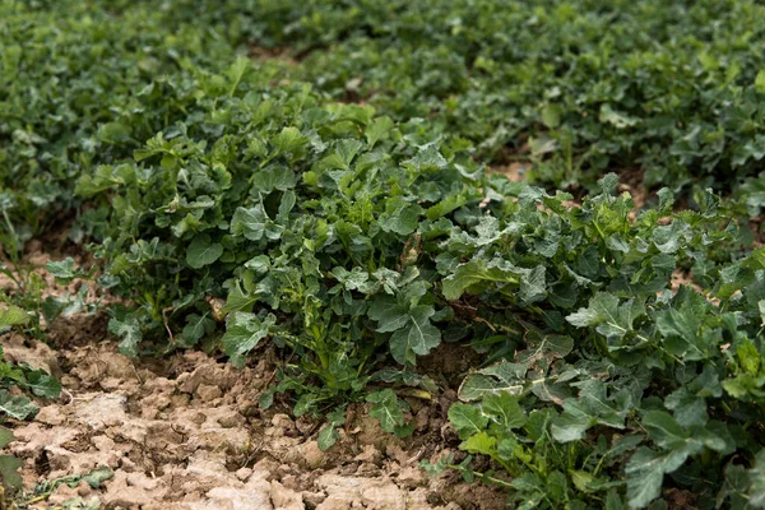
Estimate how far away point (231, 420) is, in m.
3.152
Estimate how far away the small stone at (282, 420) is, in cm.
314.5
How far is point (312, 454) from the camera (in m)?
3.006
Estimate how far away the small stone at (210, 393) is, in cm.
331.6
